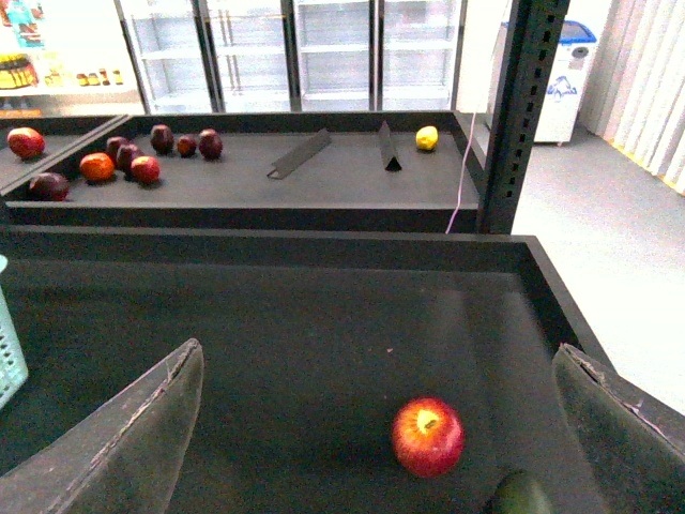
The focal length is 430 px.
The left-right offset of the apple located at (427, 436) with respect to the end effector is 8.3 centimeters right.
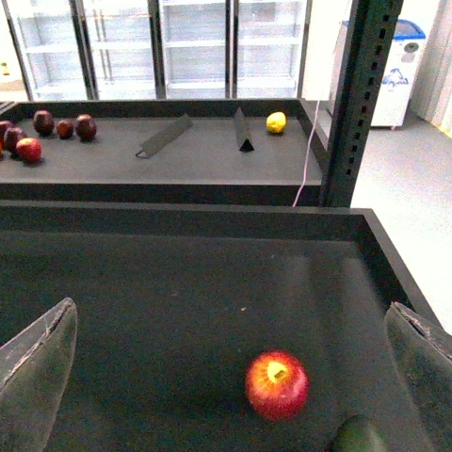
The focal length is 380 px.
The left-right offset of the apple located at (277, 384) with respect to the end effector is 8.6 centimeters right.
